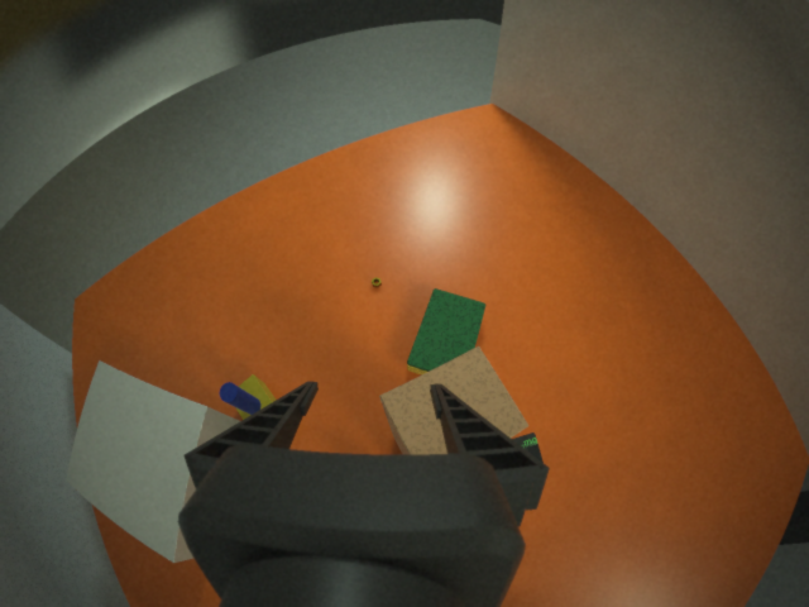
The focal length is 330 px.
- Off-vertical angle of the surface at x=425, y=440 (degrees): 90
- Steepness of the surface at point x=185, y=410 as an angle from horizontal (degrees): 0
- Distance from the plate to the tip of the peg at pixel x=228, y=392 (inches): 2.5
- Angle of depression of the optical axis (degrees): 60
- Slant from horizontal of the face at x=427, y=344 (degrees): 0
